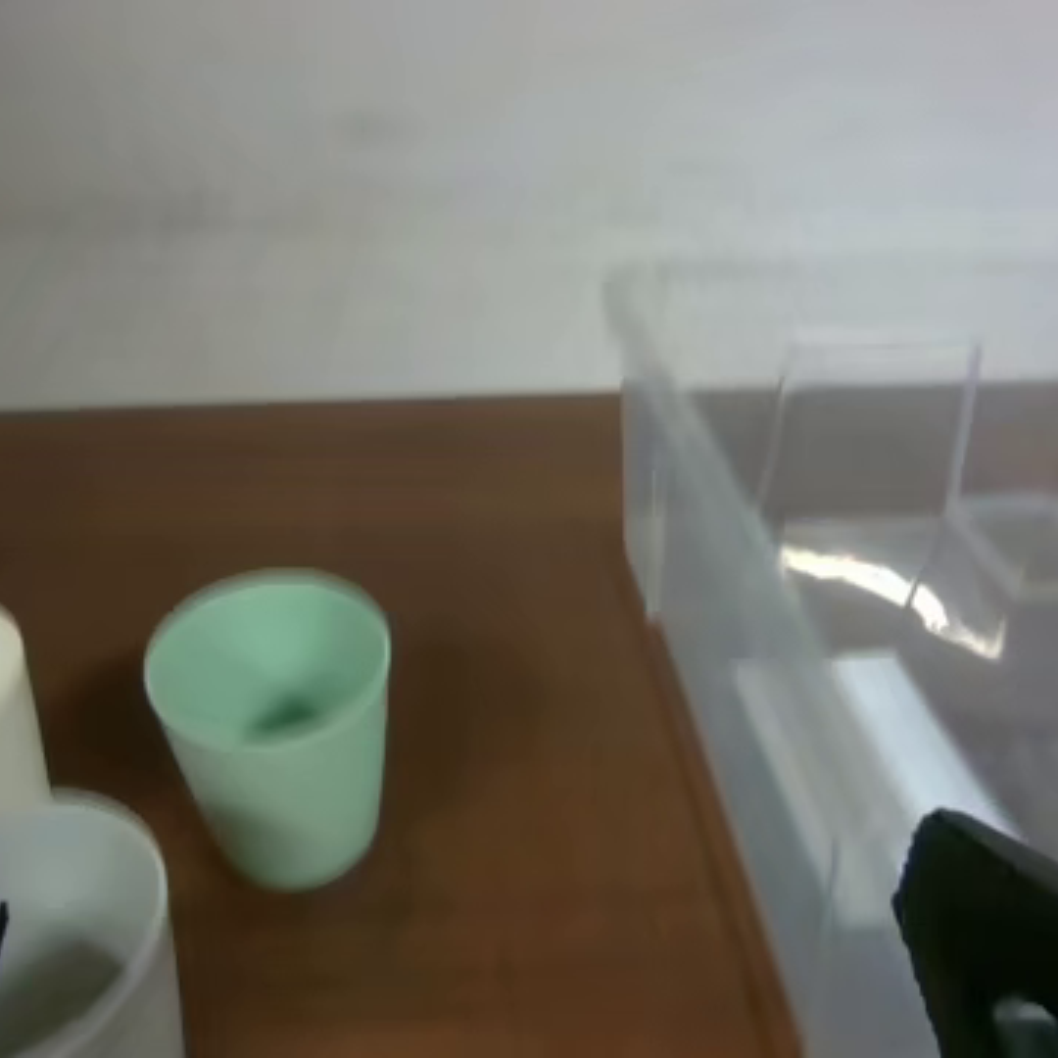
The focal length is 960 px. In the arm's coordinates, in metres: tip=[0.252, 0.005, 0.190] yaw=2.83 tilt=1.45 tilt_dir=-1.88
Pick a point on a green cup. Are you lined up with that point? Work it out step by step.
Green cup: at (268, 650)
Where the gripper would land if it went straight down: below the picture
Error right in the picture ~ -0.071 m
Error up in the picture ~ 0.203 m
Picture right, in the arm's axes = (cos(yaw), sin(yaw)) = (cos(2.83), sin(2.83)) = (-0.952, 0.307)
Picture up, in the arm's axes = (-sin(yaw), cos(yaw)) = (-0.307, -0.952)
Move = error right * picture right + error up * picture up = -0.071 * (-0.952, 0.307) + 0.203 * (-0.307, -0.952) = (0.005, -0.215) m
Target = tip + move = (0.252, 0.005) + (0.005, -0.215) = (0.257, -0.210) m
Length of the move = sqrt(0.005**2 + (-0.215)**2) = 0.215 m
Lined up (within 0.02 m)? 0.215 >= 0.02, so no
